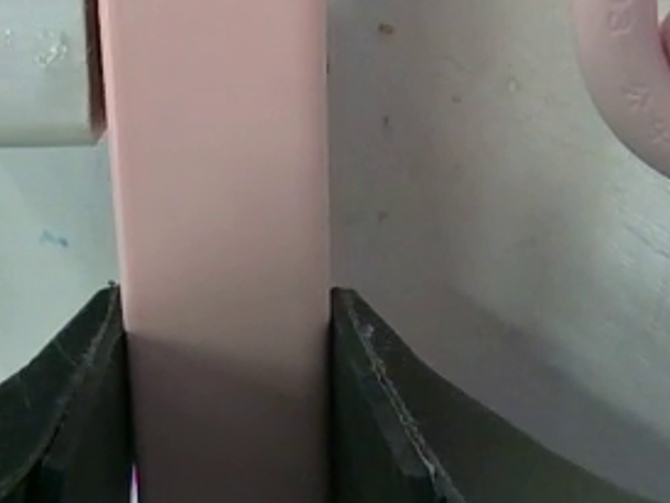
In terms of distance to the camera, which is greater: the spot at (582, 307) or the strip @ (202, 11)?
The spot at (582, 307) is the farther one.

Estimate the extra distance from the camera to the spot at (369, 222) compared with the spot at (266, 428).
I'd say 0.045 m.

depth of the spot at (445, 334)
It's 0.161 m away.

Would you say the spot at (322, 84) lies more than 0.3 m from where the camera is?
No

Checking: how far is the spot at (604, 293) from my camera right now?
Roughly 0.140 m.

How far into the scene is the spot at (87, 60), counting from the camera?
I'd estimate 0.114 m.

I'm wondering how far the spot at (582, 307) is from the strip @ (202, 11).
~0.070 m

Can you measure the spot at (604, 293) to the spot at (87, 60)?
It comes to 0.078 m.

